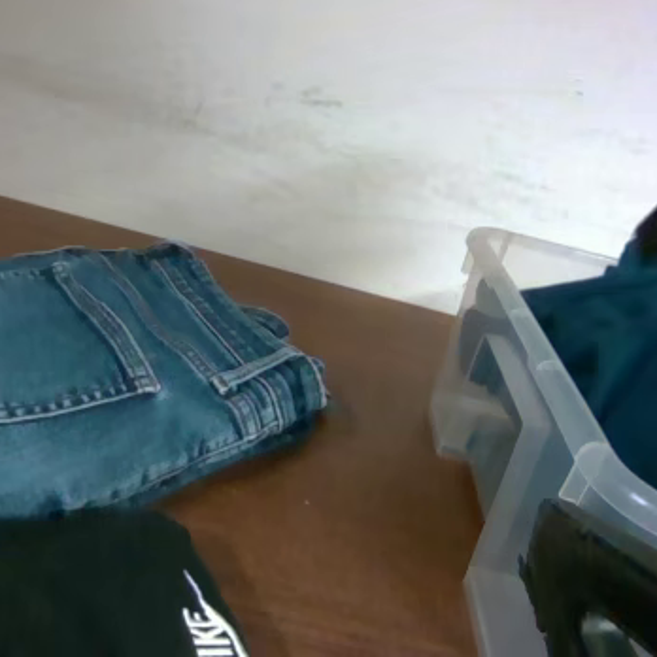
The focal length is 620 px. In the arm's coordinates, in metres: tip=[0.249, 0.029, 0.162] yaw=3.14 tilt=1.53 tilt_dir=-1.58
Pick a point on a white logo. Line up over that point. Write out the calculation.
White logo: pixel (208, 618)
Going straight down, the gripper lands: below the picture
Offset right in the picture ≈ 0.018 m
Offset up in the picture ≈ 0.081 m
Picture right, in the arm's axes = (cos(yaw), sin(yaw)) = (cos(3.14), sin(3.14)) = (-1.000, 0.002)
Picture up, in the arm's axes = (-sin(yaw), cos(yaw)) = (-0.002, -1.000)
Move = offset right * picture right + offset up * picture up = 0.018 * (-1.000, 0.002) + 0.081 * (-0.002, -1.000) = (-0.018, -0.081) m
Goal = tip + move = (0.249, 0.029) + (-0.018, -0.081) = (0.231, -0.052) m
Length of the move = sqrt((-0.018)^2 + (-0.081)^2) = 0.083 m
Lined up to begin with (within 0.02 m)? 0.083 >= 0.02, so no
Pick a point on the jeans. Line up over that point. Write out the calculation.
Jeans: pixel (36, 384)
Going straight down, the gripper lands: below the picture
Offset right in the picture ≈ -0.078 m
Offset up in the picture ≈ 0.189 m
Picture right, in the arm's axes = (cos(yaw), sin(yaw)) = (cos(3.14), sin(3.14)) = (-1.000, 0.002)
Picture up, in the arm's axes = (-sin(yaw), cos(yaw)) = (-0.002, -1.000)
Move = offset right * picture right + offset up * picture up = -0.078 * (-1.000, 0.002) + 0.189 * (-0.002, -1.000) = (0.078, -0.189) m
Goal = tip + move = (0.249, 0.029) + (0.078, -0.189) = (0.327, -0.160) m
Length of the move = sqrt(0.078^2 + (-0.189)^2) = 0.204 m
Lined up to begin with (within 0.02 m)? 0.204 >= 0.02, so no
